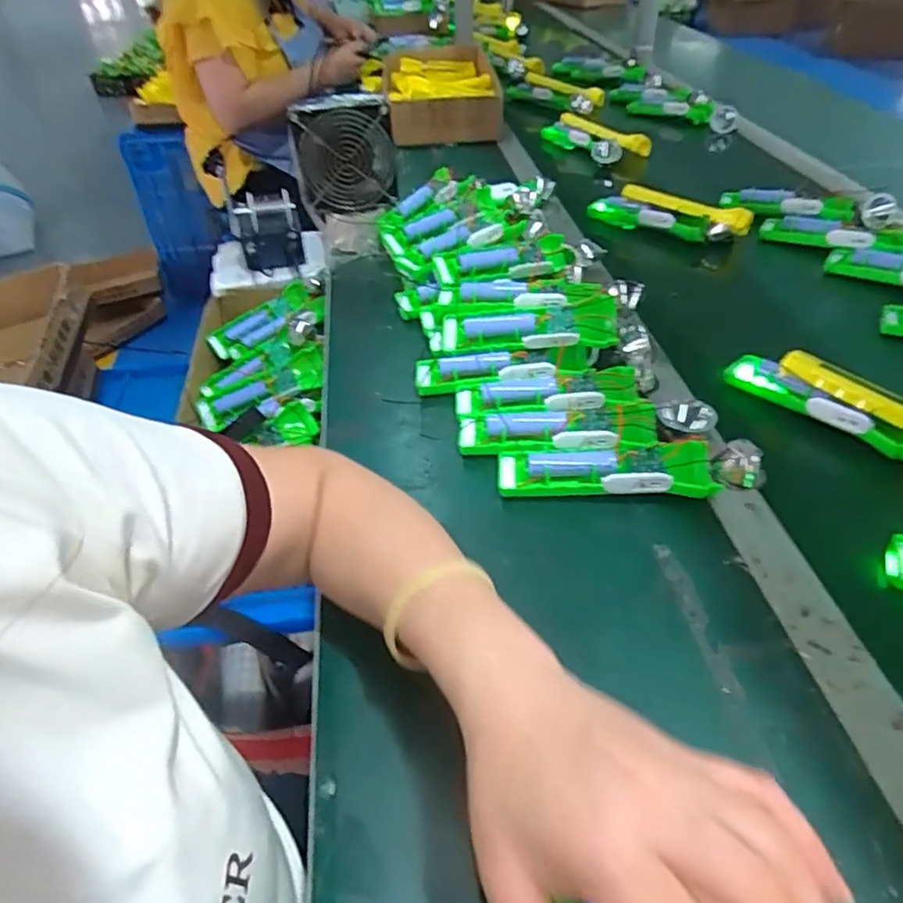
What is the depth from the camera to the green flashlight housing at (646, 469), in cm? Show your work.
Edge pixels: (497, 469), (762, 469)
Physical span across the view ≈ 20.7 cm
Apparent span = 762 - 497 = 265 px
Focal length ≈ 610 px
Depth = focal length × physical span / apparent span = 610 × 20.7 / 265 = 47.6 cm
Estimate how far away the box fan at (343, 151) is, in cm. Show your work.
Edge pixels: (331, 94), (357, 213)
Physical span across the view ≈ 15.5 cm
Apparent span = √((357 - 331)² + (213 - 94)²) = 122 px
Depth = focal length × physical span / apparent span = 610 × 15.5 / 122 = 77.5 cm
